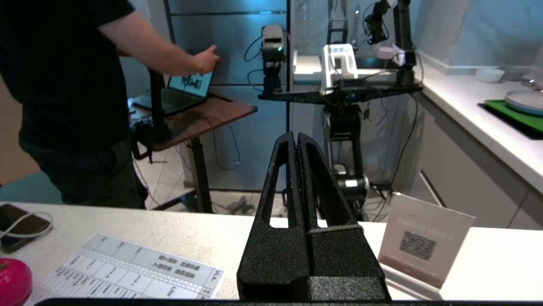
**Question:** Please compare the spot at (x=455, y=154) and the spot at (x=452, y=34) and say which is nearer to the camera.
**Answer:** spot at (x=455, y=154)

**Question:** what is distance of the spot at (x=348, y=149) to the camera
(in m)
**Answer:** 1.828

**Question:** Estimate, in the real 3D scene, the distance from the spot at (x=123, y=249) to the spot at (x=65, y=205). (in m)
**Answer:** 0.232

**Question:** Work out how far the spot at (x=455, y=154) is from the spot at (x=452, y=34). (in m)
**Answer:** 0.746

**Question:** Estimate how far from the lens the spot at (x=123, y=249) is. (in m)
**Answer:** 0.515

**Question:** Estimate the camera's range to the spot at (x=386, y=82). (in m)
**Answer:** 1.360

